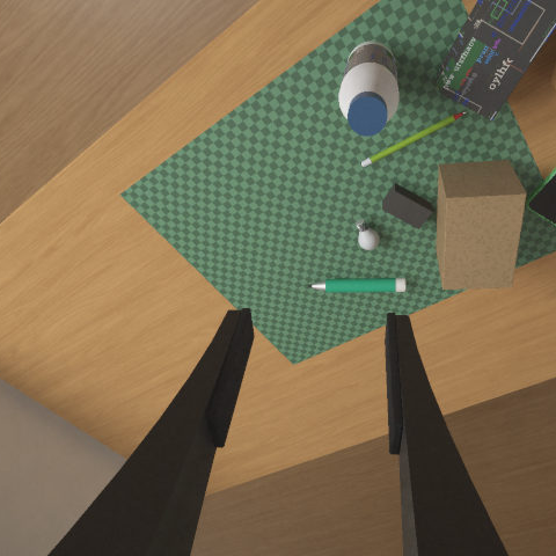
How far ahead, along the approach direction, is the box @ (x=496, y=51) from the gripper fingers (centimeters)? 34.7 centimeters
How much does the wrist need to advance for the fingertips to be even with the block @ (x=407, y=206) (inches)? 15.2 inches
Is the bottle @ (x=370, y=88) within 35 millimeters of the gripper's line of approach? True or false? true
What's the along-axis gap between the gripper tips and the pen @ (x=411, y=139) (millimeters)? 400 millimeters
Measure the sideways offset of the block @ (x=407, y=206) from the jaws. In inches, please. 2.5 inches right
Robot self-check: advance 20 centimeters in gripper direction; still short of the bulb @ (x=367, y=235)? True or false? true
